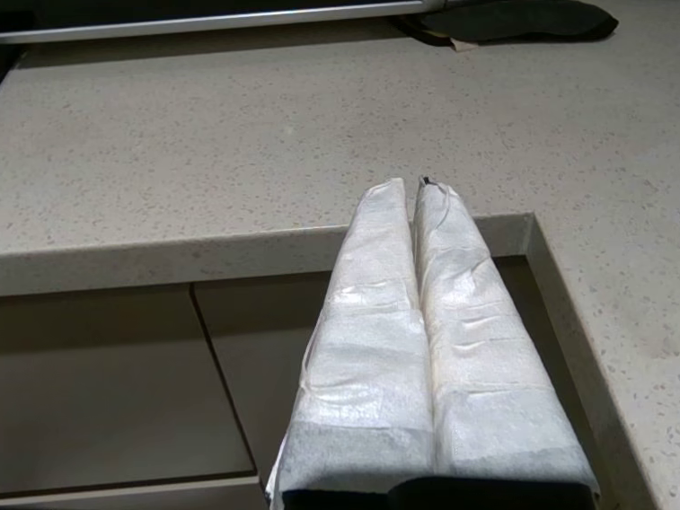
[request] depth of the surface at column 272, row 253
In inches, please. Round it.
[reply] 13 inches from the camera.
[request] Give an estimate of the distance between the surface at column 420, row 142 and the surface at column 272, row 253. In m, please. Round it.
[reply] Around 0.13 meters.
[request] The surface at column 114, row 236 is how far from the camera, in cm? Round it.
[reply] 32 centimeters.
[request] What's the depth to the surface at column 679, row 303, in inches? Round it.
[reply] That's 11 inches.
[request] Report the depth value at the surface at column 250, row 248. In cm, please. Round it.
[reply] About 33 centimeters from the camera.
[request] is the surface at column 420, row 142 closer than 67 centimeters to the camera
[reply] yes
